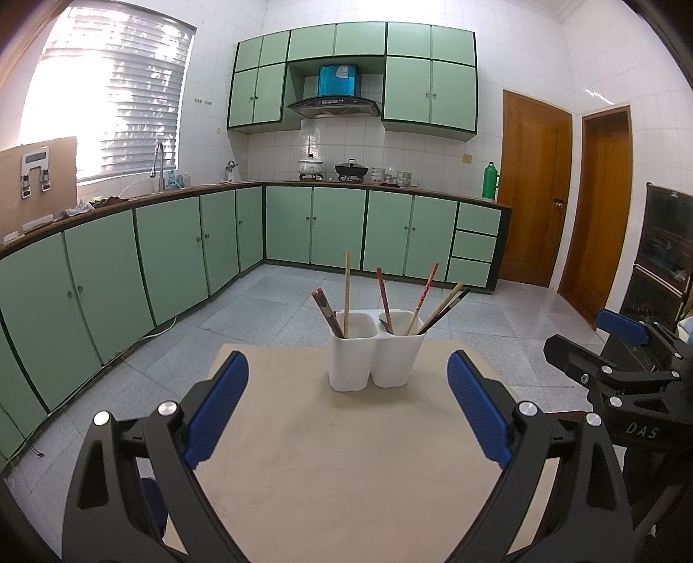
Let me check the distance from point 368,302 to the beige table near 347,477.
1.61m
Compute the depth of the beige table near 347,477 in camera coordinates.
0.28m
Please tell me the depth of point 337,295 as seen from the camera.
1.95m
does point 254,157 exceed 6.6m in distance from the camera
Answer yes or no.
No
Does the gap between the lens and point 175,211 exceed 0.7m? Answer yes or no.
Yes
